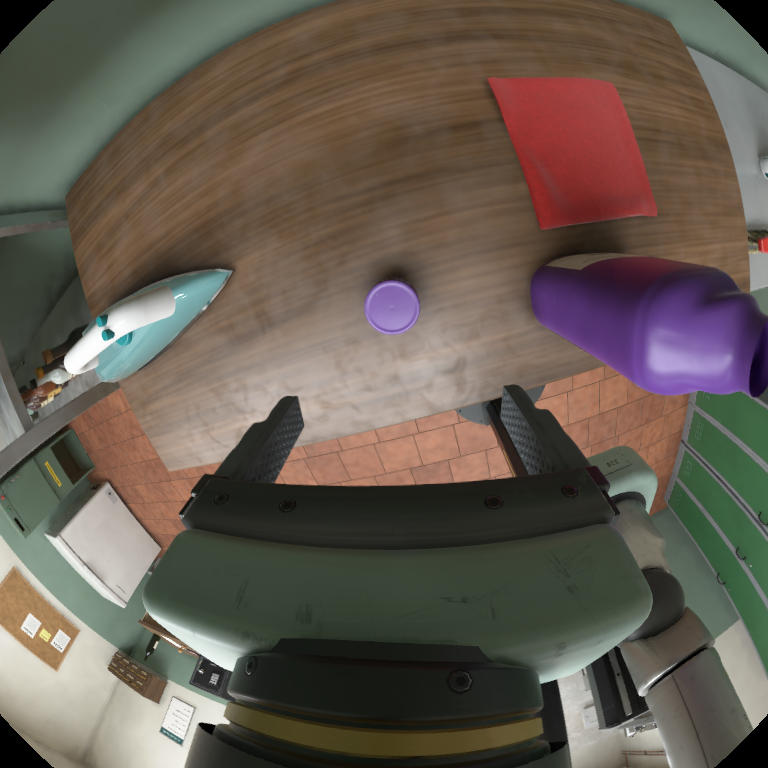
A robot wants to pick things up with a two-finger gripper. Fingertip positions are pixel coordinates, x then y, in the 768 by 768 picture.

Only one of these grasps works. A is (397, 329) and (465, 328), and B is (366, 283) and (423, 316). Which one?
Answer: B

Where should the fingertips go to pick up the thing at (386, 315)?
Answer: [[359, 293], [427, 312]]

